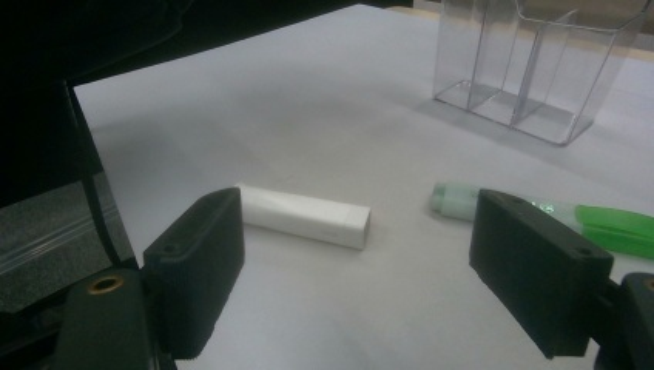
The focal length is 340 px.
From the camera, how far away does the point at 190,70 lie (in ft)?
1.489

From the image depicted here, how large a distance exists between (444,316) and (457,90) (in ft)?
0.711

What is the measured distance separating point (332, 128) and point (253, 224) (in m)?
0.130

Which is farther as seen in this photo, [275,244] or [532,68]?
[532,68]

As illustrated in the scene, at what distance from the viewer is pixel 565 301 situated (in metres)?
0.069

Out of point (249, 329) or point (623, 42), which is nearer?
point (249, 329)

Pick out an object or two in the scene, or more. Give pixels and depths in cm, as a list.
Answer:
- organizer (532, 70): 24.7 cm
- green highlighter (611, 227): 18.1 cm

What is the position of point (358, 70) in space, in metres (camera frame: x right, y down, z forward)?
(0.039, -0.139, 0.404)

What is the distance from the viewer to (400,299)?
176 millimetres

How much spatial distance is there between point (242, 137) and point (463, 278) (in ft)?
0.725

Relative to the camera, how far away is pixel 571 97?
236 mm

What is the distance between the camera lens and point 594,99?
0.243 m

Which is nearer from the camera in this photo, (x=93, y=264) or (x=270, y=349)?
(x=270, y=349)

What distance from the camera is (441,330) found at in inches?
6.38

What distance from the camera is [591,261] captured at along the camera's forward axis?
65mm

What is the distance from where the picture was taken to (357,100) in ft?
1.138

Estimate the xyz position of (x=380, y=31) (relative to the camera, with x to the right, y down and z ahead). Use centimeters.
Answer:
(8.2, -23.3, 50.8)

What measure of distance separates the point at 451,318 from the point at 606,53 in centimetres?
19.3
